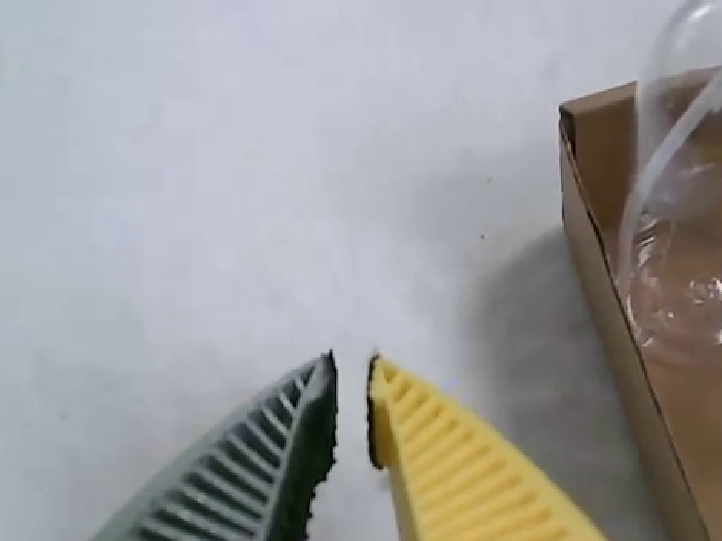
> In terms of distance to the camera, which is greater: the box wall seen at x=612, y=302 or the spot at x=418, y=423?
The box wall seen at x=612, y=302 is more distant.
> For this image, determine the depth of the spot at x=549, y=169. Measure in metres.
Maybe 0.216 m.
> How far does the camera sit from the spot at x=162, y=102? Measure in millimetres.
Approximately 275 mm.
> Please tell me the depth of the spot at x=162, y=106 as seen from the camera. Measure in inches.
10.8 in or so.
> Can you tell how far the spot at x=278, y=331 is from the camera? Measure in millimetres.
Somewhere near 212 mm.
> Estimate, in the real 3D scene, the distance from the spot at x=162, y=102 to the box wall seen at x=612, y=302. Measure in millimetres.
Roughly 197 mm in a straight line.
